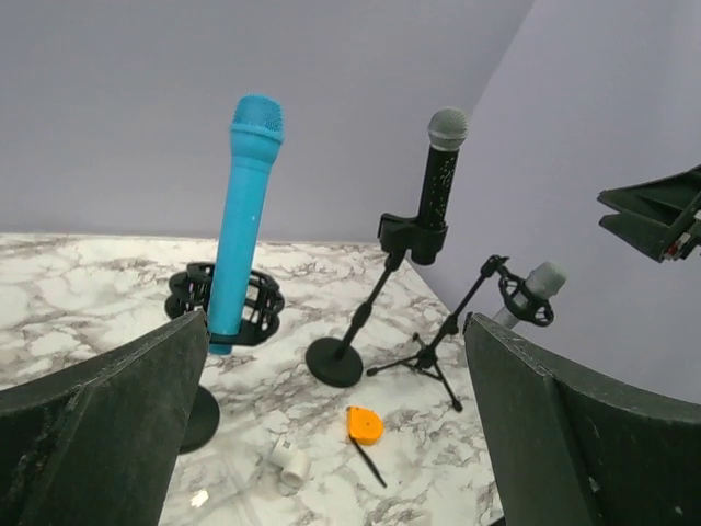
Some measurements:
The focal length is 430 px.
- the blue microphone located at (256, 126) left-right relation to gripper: left
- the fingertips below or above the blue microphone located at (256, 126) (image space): below
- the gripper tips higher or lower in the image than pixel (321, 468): higher
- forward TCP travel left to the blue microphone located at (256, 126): 0.246 meters
